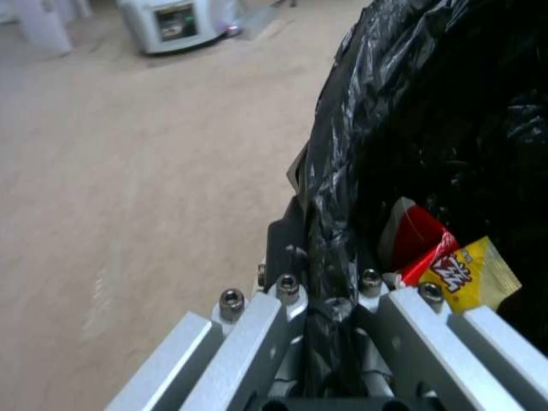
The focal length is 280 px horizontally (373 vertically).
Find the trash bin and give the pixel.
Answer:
(342, 131)

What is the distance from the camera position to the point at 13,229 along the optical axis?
0.71 meters

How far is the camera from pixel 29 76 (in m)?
1.32

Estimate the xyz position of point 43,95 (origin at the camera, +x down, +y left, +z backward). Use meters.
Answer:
(-0.359, 0.977, -1.172)

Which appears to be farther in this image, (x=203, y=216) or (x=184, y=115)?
(x=184, y=115)

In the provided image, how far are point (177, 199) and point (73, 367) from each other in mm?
337

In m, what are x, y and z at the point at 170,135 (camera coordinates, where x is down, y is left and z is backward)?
(-0.173, 0.324, -0.884)

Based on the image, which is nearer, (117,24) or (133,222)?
(133,222)

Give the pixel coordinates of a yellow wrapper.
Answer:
(471, 274)

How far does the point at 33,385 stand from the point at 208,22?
1.13m

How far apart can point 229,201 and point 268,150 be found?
172 mm

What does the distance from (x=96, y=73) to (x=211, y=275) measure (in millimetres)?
1117

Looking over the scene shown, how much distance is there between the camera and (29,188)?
809 mm

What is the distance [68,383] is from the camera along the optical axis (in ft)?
1.53

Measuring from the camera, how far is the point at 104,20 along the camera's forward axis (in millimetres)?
1734

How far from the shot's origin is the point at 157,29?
46.76 inches

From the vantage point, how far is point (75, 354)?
0.50 metres

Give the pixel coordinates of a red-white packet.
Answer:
(414, 237)

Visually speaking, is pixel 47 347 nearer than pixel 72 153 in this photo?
Yes

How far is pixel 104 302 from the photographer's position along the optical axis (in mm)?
552
